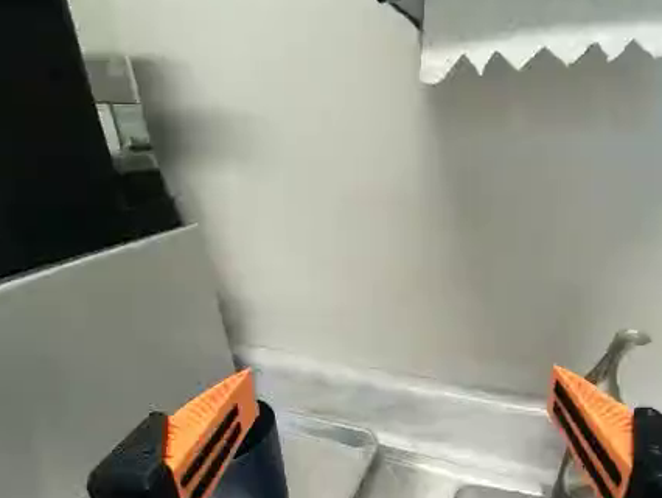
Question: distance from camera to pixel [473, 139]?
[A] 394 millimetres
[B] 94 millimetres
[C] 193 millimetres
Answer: A

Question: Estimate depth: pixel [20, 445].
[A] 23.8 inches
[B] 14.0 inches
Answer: B

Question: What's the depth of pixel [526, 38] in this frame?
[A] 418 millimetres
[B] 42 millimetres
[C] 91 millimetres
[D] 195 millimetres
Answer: D

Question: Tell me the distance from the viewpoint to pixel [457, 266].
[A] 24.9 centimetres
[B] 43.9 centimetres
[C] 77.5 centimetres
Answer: B

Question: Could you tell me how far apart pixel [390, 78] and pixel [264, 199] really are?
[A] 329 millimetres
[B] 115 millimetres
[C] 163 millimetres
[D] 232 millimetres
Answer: D

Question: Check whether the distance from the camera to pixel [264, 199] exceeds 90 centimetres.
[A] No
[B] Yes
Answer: A

